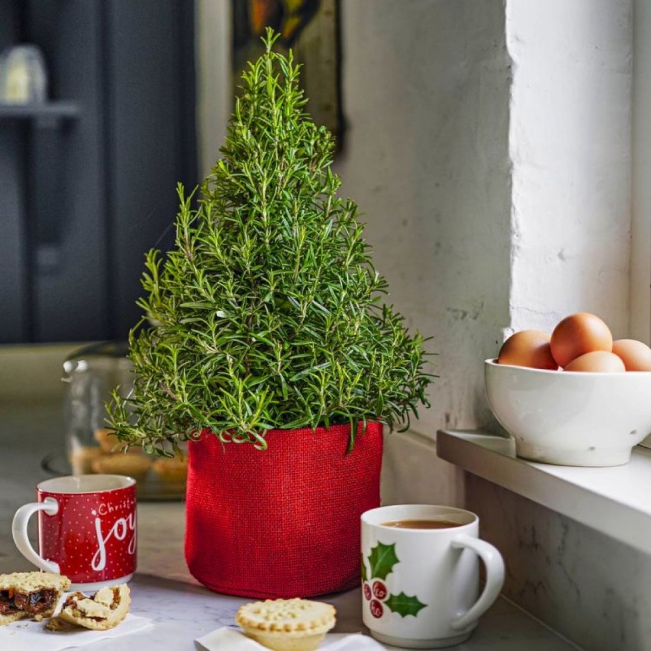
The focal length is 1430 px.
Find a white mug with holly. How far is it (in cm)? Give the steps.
Position in the image: (425, 575)
Endpoints: (413, 504), (438, 648)
Size in pixels = sqrt((438 - 413)^2 + (648 - 504)^2) = 146 px
Actual size: about 10.7 cm
Depth = focal length * actual size / size in pixels = 1430 * 10.7 / 146 = 104.8 cm
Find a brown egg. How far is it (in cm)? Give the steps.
Position in the image: (579, 337)
Endpoints: (551, 348), (607, 327)
Size in pixels = sqrt((607 - 551)^2 + (348 - 327)^2) = 60 px
Actual size: about 4.5 cm
Depth = focal length * actual size / size in pixels = 1430 * 4.5 / 60 = 107.2 cm
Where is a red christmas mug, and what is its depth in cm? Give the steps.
Position in the image: (82, 529)
Endpoints: (14, 518), (135, 537)
Size in pixels = sqrt((135 - 14)^2 + (537 - 518)^2) = 122 px
Actual size: about 10.2 cm
Depth = focal length * actual size / size in pixels = 1430 * 10.2 / 122 = 119.6 cm
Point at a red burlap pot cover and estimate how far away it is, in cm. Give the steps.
Position in the image: (281, 511)
Endpoints: (185, 552), (379, 470)
Size in pixels = sqrt((379 - 185)^2 + (552 - 470)^2) = 211 px
Actual size: about 16.9 cm
Depth = focal length * actual size / size in pixels = 1430 * 16.9 / 211 = 114.5 cm
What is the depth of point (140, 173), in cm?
155.7
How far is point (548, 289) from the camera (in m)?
1.207
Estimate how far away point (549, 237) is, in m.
1.206
